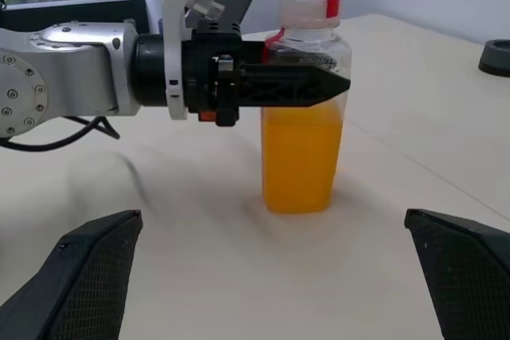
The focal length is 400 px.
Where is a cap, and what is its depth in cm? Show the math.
Position in the image: (307, 8)
Edges: (281, 8), (339, 8)
Size in the image = 339 − 281 = 58 px
Real size ≈ 3.6 cm
Depth = focal length × real size ÷ size in the image = 400 × 3.6 ÷ 58 = 24.8 cm
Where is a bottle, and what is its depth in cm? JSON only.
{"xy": [301, 136], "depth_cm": 28.4}
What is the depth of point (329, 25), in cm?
24.8
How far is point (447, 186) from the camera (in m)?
0.366
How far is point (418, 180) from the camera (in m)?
0.373
